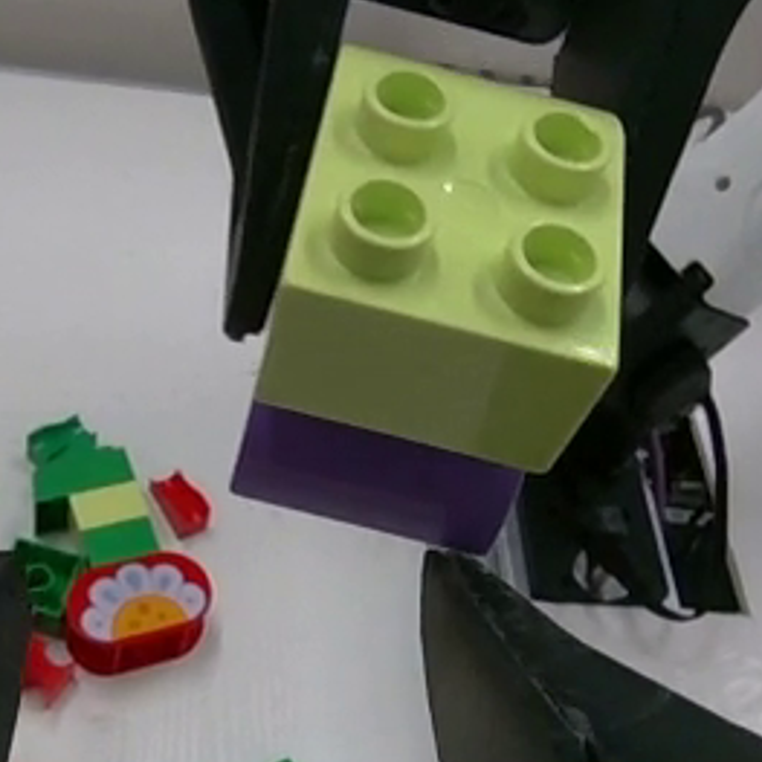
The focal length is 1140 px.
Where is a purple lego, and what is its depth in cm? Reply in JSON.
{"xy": [340, 470], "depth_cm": 12.5}
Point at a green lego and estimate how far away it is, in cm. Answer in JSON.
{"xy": [447, 288], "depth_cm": 10.5}
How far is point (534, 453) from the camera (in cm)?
11.3
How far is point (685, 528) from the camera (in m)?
0.593
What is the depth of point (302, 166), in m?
0.126
